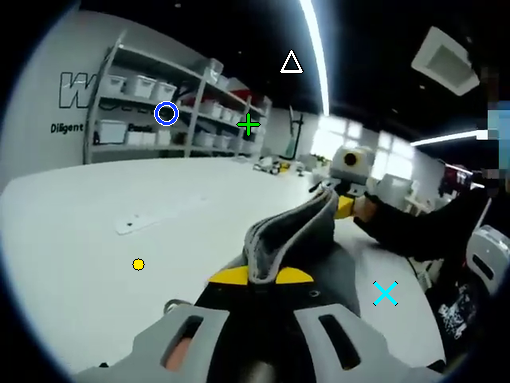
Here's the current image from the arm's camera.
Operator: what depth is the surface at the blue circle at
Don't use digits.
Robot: two hundred thirty-four centimetres
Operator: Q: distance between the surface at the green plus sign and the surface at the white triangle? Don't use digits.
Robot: one hundred eighty-four centimetres
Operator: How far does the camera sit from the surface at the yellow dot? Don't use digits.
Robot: seventeen centimetres
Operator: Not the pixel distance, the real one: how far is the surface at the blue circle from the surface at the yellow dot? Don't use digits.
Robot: two hundred ninety-three centimetres
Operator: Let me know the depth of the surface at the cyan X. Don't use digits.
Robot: nineteen centimetres
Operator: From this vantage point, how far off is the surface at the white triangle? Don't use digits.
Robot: two hundred sixty-three centimetres
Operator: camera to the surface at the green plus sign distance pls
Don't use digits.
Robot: three hundred eighty-six centimetres
